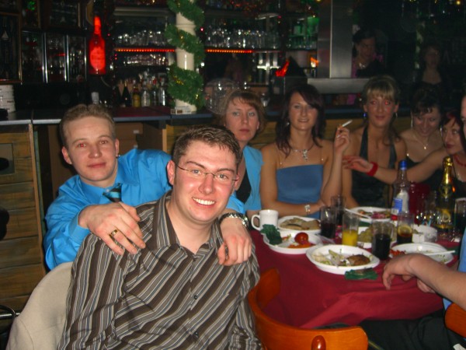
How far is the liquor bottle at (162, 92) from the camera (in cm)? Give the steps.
Edge pixels: (161, 78), (163, 106)
True size: about 28.2 cm
Size in pixels = sqrt((163 - 161)^2 + (106 - 78)^2) = 28 px
Focal length: about 510 px
Distance = focal length * true size / size in pixels = 510 * 28.2 / 28 = 513.6 cm
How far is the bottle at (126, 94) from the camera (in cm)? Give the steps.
Edge pixels: (126, 84), (126, 107)
True size: about 22.4 cm
Size in pixels = 107 - 84 = 23 px
Distance = focal length * true size / size in pixels = 510 * 22.4 / 23 = 496.7 cm
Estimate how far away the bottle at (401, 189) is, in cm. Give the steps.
Edge pixels: (401, 160), (399, 214)
True size: about 23.9 cm
Size in pixels = sqrt((401 - 399)^2 + (214 - 160)^2) = 54 px
Distance = focal length * true size / size in pixels = 510 * 23.9 / 54 = 225.7 cm
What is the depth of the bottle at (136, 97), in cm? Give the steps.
Edge pixels: (135, 84), (136, 107)
True size: about 24.1 cm
Size in pixels = sqrt((136 - 135)^2 + (107 - 84)^2) = 23 px
Distance = focal length * true size / size in pixels = 510 * 24.1 / 23 = 534.4 cm
